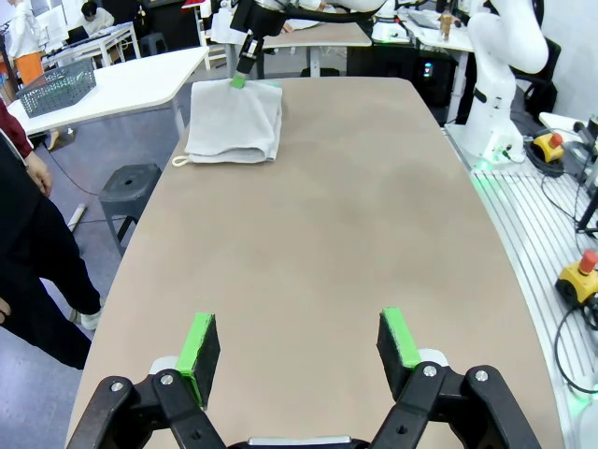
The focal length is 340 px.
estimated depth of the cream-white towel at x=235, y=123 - 63.0 cm.
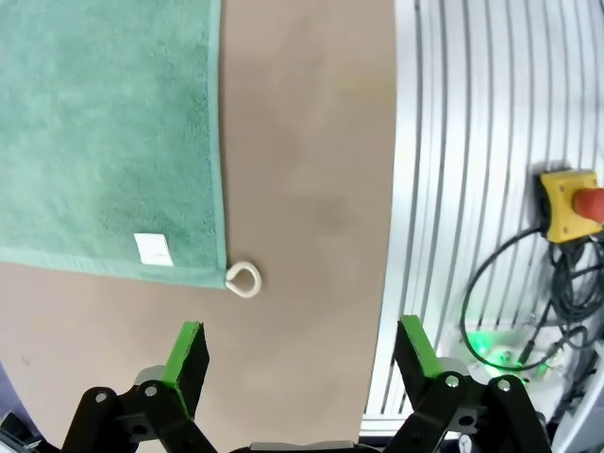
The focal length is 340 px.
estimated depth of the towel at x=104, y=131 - 25.6 cm.
